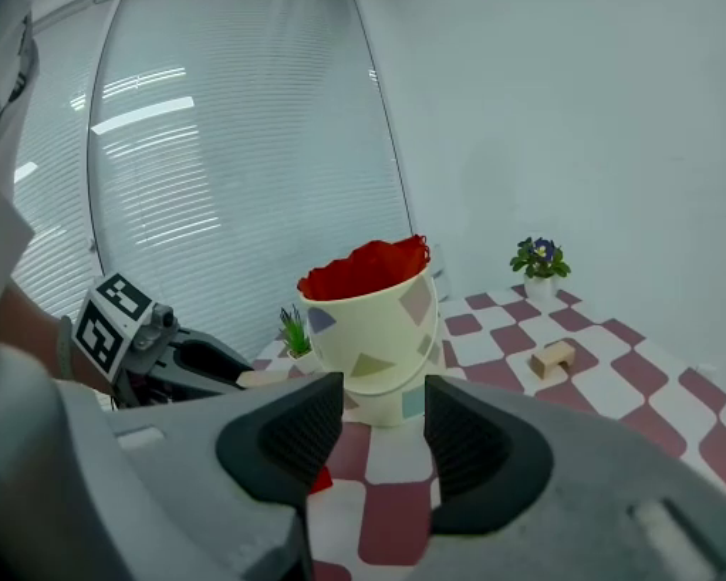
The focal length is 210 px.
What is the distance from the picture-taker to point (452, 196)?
813 mm

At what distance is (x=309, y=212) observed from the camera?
0.691 metres

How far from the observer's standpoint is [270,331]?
695 mm

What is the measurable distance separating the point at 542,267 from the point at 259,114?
928 millimetres

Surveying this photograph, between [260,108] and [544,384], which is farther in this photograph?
[260,108]

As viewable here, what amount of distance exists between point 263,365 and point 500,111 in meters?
1.139

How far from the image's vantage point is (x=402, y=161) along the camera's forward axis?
77.6 centimetres

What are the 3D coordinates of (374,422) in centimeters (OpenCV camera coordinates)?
(1.2, 17.7, 26.5)

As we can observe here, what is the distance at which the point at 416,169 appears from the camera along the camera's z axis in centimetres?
80.6

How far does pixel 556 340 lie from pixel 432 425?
365 mm

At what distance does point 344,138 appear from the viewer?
0.689m

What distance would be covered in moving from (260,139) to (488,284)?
1046mm

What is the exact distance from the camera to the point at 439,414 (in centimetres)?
8.4

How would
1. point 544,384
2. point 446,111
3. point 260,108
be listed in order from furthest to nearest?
point 446,111
point 260,108
point 544,384

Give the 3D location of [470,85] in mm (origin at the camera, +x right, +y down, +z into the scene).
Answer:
(413, -818, 569)

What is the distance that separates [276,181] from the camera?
626 millimetres

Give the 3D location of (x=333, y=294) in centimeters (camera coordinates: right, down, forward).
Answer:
(-4.7, 0.7, 33.6)

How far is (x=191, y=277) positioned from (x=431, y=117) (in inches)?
42.60

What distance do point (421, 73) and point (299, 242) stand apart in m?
0.924

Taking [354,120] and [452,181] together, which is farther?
[452,181]

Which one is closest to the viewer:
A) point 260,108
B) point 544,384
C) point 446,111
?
point 544,384

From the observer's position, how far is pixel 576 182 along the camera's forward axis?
479 mm

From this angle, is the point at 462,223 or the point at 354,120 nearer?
the point at 354,120
